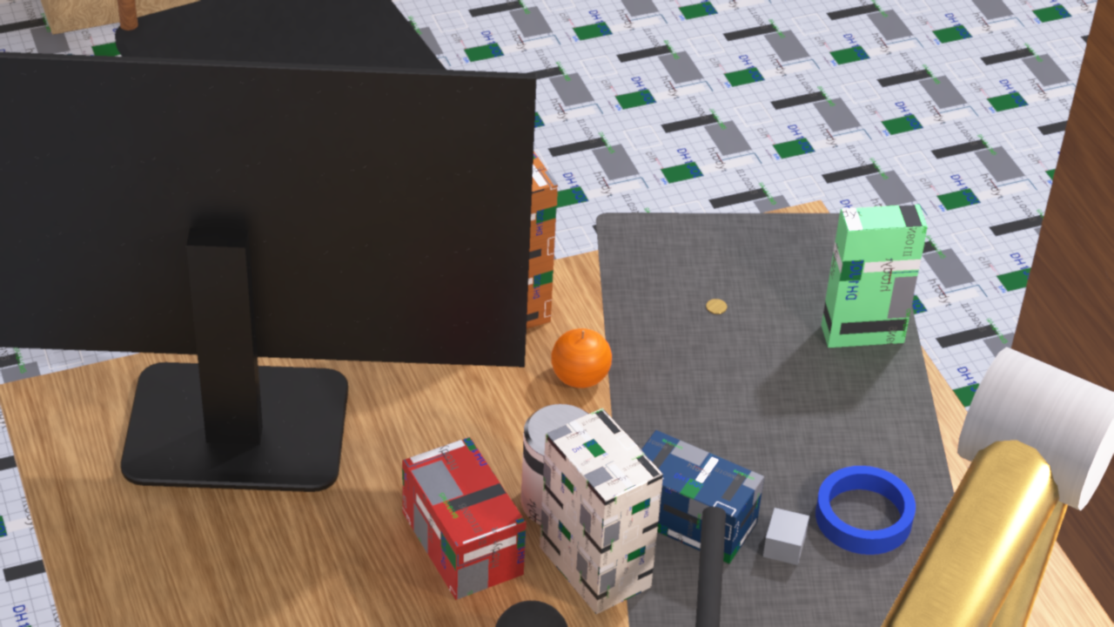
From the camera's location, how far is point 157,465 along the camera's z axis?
7.481ft

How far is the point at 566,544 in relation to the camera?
217.5 cm

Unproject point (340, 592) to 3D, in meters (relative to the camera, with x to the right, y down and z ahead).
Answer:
(-0.209, 0.269, 2.184)

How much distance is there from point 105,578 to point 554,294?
1.976ft

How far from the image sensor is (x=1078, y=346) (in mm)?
2808

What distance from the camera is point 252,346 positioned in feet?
7.253

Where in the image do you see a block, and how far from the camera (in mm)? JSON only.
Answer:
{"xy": [786, 535], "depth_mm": 2219}

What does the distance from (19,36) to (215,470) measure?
89.42 inches

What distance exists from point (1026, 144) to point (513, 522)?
2.310 meters

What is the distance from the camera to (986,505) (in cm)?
165.4

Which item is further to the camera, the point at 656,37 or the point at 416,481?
the point at 656,37

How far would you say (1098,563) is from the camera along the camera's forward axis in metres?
2.882

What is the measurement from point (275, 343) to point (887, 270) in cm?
64.7

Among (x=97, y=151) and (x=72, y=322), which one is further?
(x=72, y=322)

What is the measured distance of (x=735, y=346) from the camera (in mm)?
2451

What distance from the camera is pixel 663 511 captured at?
2.229m

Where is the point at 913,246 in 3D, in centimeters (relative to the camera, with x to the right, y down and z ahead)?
(37.2, -7.0, 236.5)

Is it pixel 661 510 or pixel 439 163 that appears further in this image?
pixel 661 510
